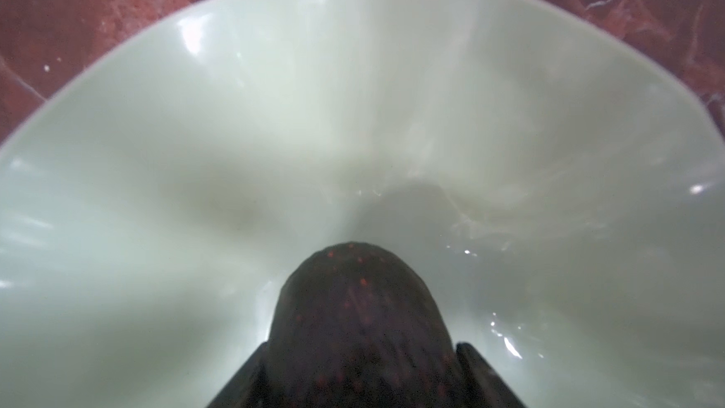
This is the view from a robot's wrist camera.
Along the approach direction, how far must the gripper still advance to reach the pale green fruit bowl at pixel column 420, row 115? Don't use digits.
Two centimetres

Before grasping the pale green fruit bowl, what lateral and vertical alignment move is needed? Don't use digits.
Right: two centimetres and up: seven centimetres

